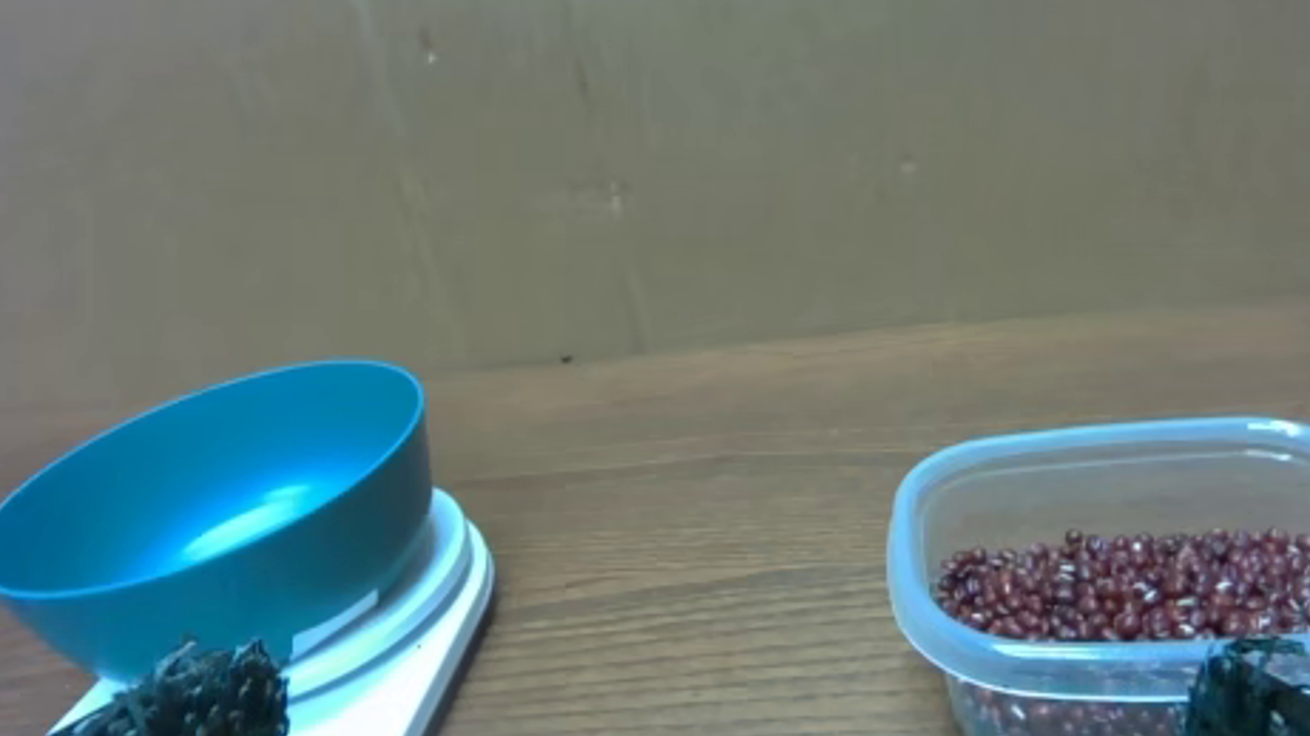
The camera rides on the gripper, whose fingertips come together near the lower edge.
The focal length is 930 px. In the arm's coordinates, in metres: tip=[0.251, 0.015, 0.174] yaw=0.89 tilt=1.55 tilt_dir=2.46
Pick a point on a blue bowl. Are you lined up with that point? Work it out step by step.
Blue bowl: at (143, 549)
Spot straight below the gripper: below the image
Error right in the image ≈ -0.289 m
Error up in the image ≈ 0.257 m
Image right, in the arm's axes = (cos(yaw), sin(yaw)) = (cos(0.89), sin(0.89)) = (0.629, 0.777)
Image up, in the arm's axes = (-sin(yaw), cos(yaw)) = (-0.777, 0.629)
Move = error right × image right + error up × image up = -0.289 × (0.629, 0.777) + 0.257 × (-0.777, 0.629) = (-0.381, -0.063) m
Target = tip + move = (0.251, 0.015) + (-0.381, -0.063) = (-0.130, -0.048) m
Distance to move = √((-0.381)² + (-0.063)²) = 0.386 m
Lined up (within 0.02 m)? 0.386 ≥ 0.02, so no
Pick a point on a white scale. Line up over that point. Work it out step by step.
White scale: at (379, 663)
Spot straight below the gripper: below the image
Error right in the image ≈ -0.168 m
Error up in the image ≈ 0.199 m
Image right, in the arm's axes = (cos(yaw), sin(yaw)) = (cos(0.89), sin(0.89)) = (0.629, 0.777)
Image up, in the arm's axes = (-sin(yaw), cos(yaw)) = (-0.777, 0.629)
Move = error right × image right + error up × image up = -0.168 × (0.629, 0.777) + 0.199 × (-0.777, 0.629) = (-0.260, -0.005) m
Target = tip + move = (0.251, 0.015) + (-0.260, -0.005) = (-0.009, 0.010) m
Distance to move = √((-0.260)² + (-0.005)²) = 0.260 m
Lined up already (within 0.02 m)? 0.260 ≥ 0.02, so no
